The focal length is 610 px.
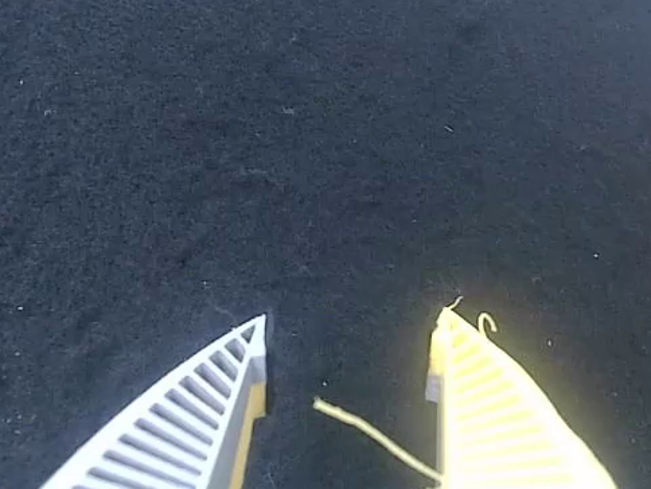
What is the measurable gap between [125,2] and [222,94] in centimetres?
6.0

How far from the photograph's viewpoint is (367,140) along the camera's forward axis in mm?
244

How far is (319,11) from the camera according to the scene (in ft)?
0.904

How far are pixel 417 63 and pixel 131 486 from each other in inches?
8.91

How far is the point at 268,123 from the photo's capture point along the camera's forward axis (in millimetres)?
238

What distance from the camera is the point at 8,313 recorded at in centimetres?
18.3

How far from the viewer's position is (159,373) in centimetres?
18.2

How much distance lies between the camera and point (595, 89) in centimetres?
28.6

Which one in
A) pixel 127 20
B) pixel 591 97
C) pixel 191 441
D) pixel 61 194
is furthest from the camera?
pixel 591 97

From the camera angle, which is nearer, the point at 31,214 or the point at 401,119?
the point at 31,214

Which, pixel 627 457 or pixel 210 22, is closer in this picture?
pixel 627 457

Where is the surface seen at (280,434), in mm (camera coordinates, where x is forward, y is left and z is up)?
(182, 13, -56)

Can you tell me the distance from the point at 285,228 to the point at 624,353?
0.426 feet

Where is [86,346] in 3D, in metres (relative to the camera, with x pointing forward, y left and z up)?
(0.182, 0.070, -0.030)

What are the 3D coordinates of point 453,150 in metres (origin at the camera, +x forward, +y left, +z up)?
(0.251, -0.053, 0.039)

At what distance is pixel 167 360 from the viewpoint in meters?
0.185

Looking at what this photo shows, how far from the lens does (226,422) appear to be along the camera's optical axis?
0.102m

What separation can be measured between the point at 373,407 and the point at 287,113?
118 millimetres

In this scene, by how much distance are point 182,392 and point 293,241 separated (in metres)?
0.110

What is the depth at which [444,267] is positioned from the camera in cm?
22.2

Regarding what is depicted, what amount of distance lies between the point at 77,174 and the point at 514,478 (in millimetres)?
175

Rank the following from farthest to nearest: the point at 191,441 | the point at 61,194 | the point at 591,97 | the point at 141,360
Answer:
the point at 591,97 > the point at 61,194 > the point at 141,360 > the point at 191,441

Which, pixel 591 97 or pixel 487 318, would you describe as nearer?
pixel 487 318
